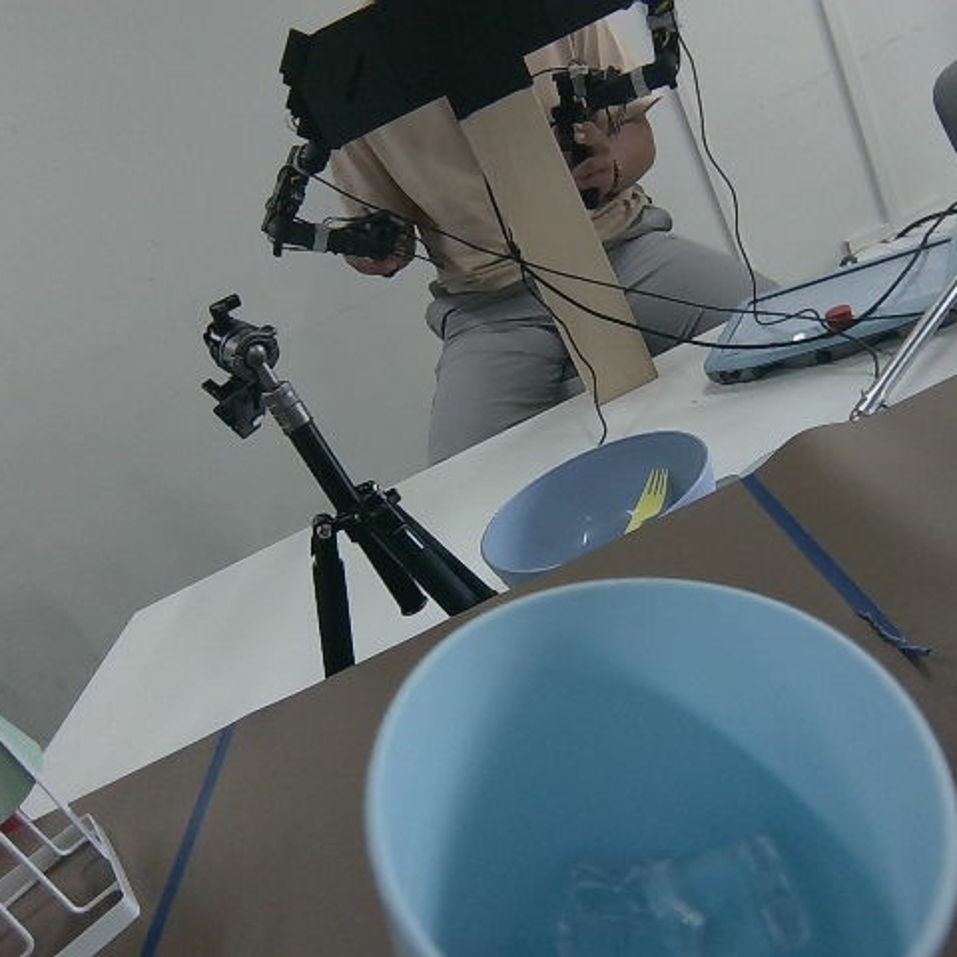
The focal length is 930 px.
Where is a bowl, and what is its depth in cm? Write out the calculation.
Position in the image: (571, 509)
Endpoints: (481, 554), (703, 445)
Span in the image = √((703 - 481)² + (554 - 445)²) = 247 px
Real span ≈ 19.5 cm
Depth = focal length × real span / span in the image = 930 × 19.5 / 247 = 73.4 cm
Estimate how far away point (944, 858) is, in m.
0.15
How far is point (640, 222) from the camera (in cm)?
159.0
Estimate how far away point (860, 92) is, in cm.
241.9
